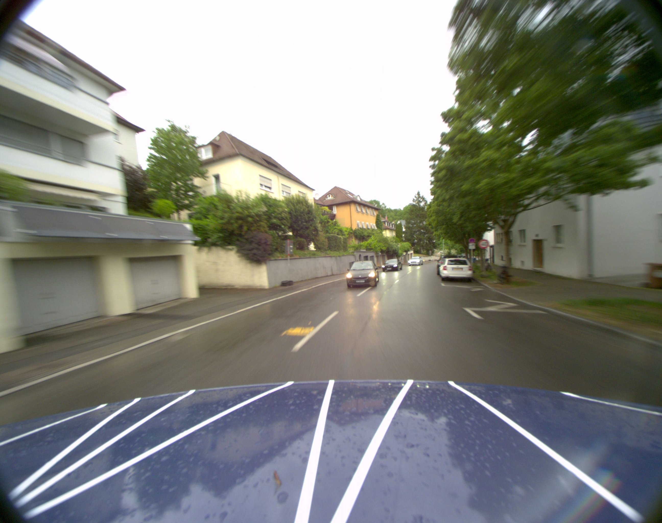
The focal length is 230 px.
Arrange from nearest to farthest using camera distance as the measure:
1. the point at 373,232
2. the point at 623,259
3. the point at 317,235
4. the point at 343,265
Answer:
1. the point at 623,259
2. the point at 317,235
3. the point at 343,265
4. the point at 373,232

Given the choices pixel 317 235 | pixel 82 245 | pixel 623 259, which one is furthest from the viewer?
pixel 317 235

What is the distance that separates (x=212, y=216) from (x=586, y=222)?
21083 millimetres

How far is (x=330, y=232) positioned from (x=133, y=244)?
30.0 meters

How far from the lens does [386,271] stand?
26.6m

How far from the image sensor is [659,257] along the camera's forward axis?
10548mm

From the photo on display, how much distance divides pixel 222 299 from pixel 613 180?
16807mm

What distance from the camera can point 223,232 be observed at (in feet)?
47.1

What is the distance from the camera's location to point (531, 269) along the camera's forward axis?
18.0 meters

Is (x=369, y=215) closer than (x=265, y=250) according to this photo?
No

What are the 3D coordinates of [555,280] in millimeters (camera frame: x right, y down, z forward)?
(12038, 906, 12561)

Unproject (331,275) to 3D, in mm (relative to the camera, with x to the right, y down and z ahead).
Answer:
(-47, 1154, 22883)

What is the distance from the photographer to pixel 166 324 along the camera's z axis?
7.24 m

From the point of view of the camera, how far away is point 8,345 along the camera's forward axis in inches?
188

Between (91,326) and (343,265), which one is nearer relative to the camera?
(91,326)

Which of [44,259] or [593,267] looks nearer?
[44,259]

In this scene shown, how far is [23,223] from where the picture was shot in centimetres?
570

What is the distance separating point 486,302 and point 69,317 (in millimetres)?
13294

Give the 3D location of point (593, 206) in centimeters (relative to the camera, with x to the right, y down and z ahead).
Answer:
(1269, -278, 1128)

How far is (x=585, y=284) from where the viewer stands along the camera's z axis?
10573 millimetres

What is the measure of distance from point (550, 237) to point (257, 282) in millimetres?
18527

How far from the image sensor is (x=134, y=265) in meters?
8.91

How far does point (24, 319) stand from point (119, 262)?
102 inches
